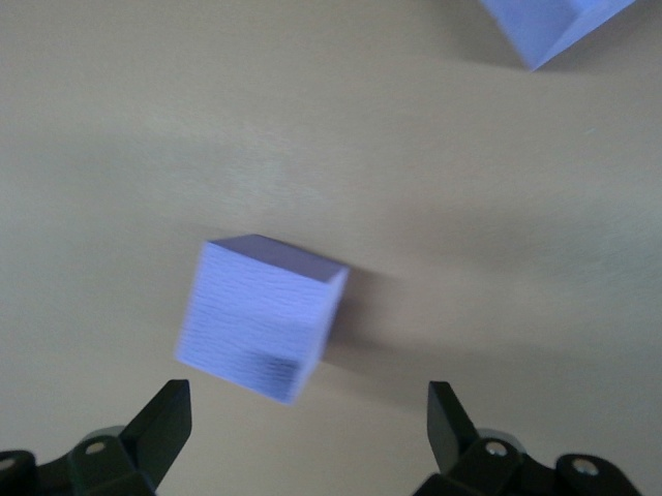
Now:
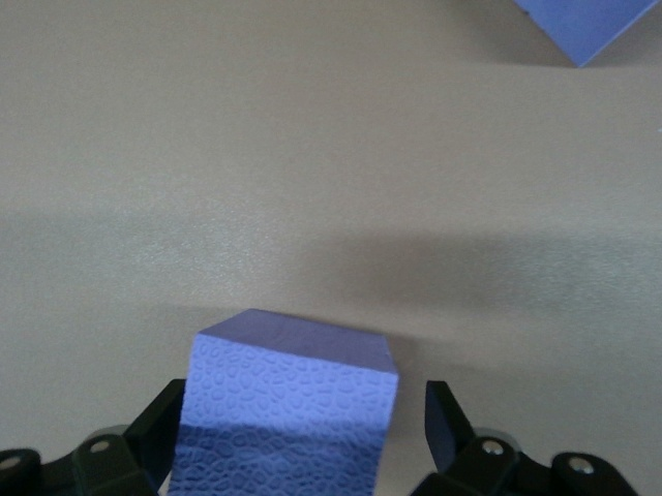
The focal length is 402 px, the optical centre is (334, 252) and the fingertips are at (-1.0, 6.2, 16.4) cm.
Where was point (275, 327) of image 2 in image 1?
[267, 247]
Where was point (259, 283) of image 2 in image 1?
[262, 216]
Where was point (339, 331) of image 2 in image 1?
[313, 257]
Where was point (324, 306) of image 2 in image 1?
[308, 239]
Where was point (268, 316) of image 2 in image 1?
[265, 240]
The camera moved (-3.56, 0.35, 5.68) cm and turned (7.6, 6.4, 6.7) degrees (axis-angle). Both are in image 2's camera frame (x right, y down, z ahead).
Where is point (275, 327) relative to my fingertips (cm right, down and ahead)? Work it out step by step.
In image 1: (267, 247)
Lens distortion: small
With the camera's turn undone = (267, 247) rotated by (-7.6, -6.4, -6.7) degrees = (222, 312)
Shift in x = 222 - 275 = -53 px
Pixels from centre = 222 - 334 = -112 px
Depth = (focal length × move right - pixels from centre × move ahead) / shift = (402 × (-3.56) - (-112) × 5.68) / (-53) = (-1431.12 - (-636.16)) / (-53) = -794.96 / (-53) = 15.0 cm
Right of the camera = (x - centre x) × depth / focal length = (275 - 334) × 15.0 / 402 = -2.2 cm
Down from the camera = (y - centre y) × depth / focal length = (327 - 252) × 15.0 / 402 = 2.8 cm
Offset = (right, down, depth) - fingertips = (-2.2, 2.8, 15.0) - (-1.0, 6.2, 16.4) = (-1.2, -3.4, -1.4) cm
Between the fingers? no
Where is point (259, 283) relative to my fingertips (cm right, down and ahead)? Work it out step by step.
In image 1: (262, 216)
Lens distortion: small
With the camera's turn undone = (262, 216) rotated by (-7.6, -6.4, -6.7) degrees = (214, 281)
Shift in x = 214 - 259 = -45 px
Pixels from centre = 214 - 334 = -120 px
Depth = (focal length × move right - pixels from centre × move ahead) / shift = (402 × (-3.56) - (-120) × 5.68) / (-45) = (-1431.12 - (-681.6)) / (-45) = -749.52 / (-45) = 16.7 cm
Right of the camera = (x - centre x) × depth / focal length = (259 - 334) × 16.7 / 402 = -3.1 cm
Down from the camera = (y - centre y) × depth / focal length = (283 - 252) × 16.7 / 402 = 1.3 cm
Offset = (right, down, depth) - fingertips = (-3.1, 1.3, 16.7) - (-1.0, 6.2, 16.4) = (-2.1, -4.9, 0.3) cm
Between the fingers? no
